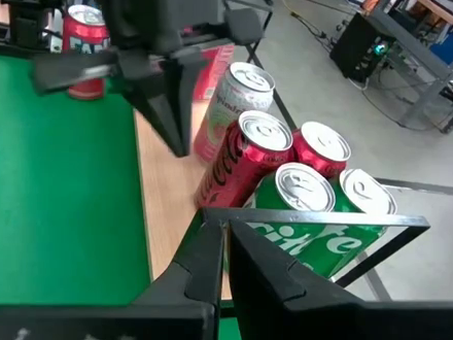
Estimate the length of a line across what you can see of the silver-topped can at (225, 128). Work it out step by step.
Physical size ≈ 12.6 cm
Edge pixels: (207, 161), (259, 68)
Apparent size = √((259 − 207)² + (161 − 68)²) = 107 px
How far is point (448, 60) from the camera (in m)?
2.594
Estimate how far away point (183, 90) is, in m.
0.263
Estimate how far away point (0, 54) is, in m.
0.519
